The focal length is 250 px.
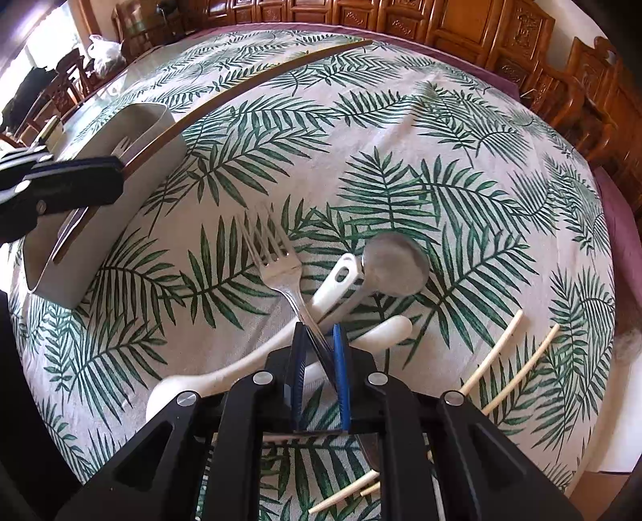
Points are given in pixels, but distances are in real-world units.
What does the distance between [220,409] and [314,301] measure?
0.084 m

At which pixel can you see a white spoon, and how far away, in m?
(225,373), 0.117 m

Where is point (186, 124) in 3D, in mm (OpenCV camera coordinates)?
(-57, -62, 81)

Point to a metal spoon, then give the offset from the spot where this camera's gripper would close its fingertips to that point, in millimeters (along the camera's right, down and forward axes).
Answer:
[395,265], offset (45, -40, 16)

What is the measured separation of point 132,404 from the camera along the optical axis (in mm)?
117

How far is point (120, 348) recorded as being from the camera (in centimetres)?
13.2

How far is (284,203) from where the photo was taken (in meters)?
0.170

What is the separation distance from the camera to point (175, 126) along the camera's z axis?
7.8cm

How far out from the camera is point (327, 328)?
0.135 m

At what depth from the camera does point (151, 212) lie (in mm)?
173

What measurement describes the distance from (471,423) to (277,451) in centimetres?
10.9

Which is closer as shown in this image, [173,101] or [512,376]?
[512,376]

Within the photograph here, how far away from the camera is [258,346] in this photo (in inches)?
5.32

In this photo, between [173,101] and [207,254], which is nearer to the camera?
[207,254]

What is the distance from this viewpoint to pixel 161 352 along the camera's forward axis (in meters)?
0.132

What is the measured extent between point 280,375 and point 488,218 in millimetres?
193

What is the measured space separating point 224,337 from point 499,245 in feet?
0.681

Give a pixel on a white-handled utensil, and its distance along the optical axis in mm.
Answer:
[337, 281], 137 mm

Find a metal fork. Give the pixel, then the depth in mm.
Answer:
[277, 261], 154 mm

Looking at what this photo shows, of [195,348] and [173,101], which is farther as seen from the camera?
[173,101]

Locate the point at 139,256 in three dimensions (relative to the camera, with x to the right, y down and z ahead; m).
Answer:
(-0.143, -0.011, 0.158)
